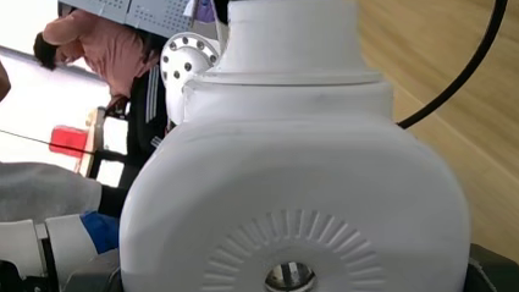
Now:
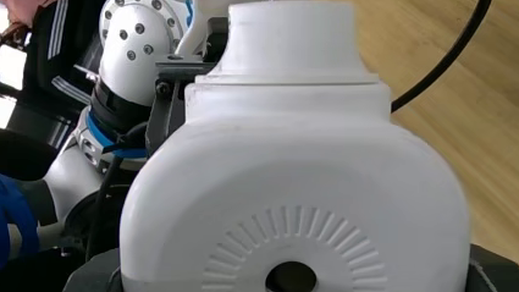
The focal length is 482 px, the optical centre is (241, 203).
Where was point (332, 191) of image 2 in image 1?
moved
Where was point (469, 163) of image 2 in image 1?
out of view
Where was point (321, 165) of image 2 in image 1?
moved
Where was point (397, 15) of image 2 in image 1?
[458, 15]
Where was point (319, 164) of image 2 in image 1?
moved
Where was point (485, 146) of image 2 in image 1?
out of view
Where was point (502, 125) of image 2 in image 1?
out of view
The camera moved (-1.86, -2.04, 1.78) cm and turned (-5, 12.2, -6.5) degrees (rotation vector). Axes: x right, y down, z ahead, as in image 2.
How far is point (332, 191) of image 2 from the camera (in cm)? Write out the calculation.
Same point in image 1: it moved, so can't triangulate
Depth ~ 7.1 cm
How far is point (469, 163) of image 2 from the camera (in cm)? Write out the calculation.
Same point in image 1: out of view, so can't triangulate
Depth ~ 34.6 cm
